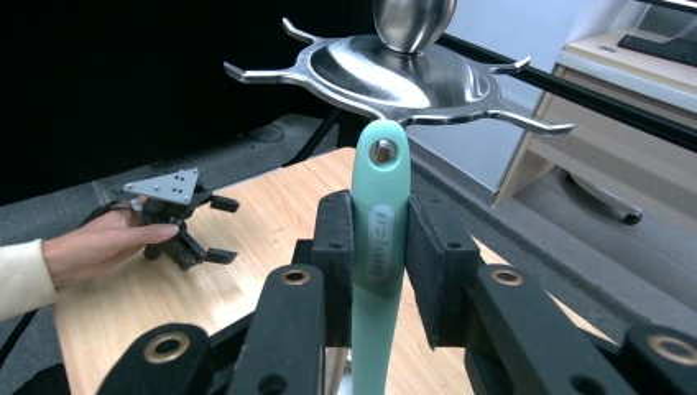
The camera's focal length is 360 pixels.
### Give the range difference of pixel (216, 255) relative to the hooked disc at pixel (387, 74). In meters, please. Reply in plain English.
Compared with the hooked disc at pixel (387, 74), pixel (216, 255) is farther from the lens by 0.34 m.

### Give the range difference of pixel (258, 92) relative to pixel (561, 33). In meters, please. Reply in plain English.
Compared with pixel (561, 33), pixel (258, 92) is farther from the lens by 0.55 m.

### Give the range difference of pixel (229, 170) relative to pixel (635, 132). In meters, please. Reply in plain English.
Compared with pixel (635, 132), pixel (229, 170) is farther from the lens by 0.55 m.

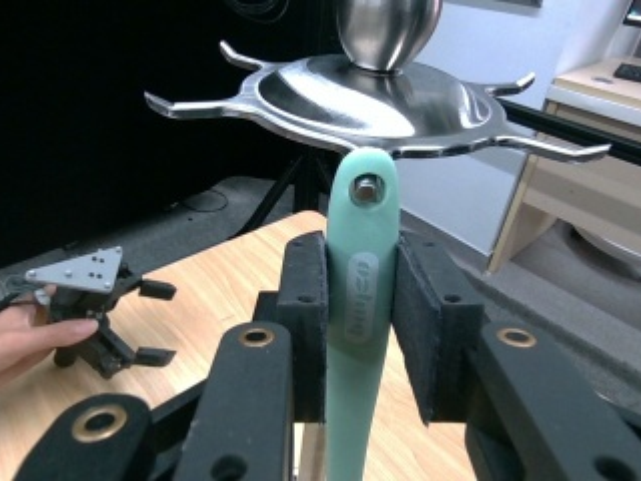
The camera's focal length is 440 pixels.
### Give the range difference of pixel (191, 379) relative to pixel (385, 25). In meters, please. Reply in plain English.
Compared with pixel (385, 25), pixel (191, 379) is farther from the lens by 0.38 m.

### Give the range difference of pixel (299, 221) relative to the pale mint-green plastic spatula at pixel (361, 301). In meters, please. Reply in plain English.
Compared with the pale mint-green plastic spatula at pixel (361, 301), pixel (299, 221) is farther from the lens by 0.68 m.

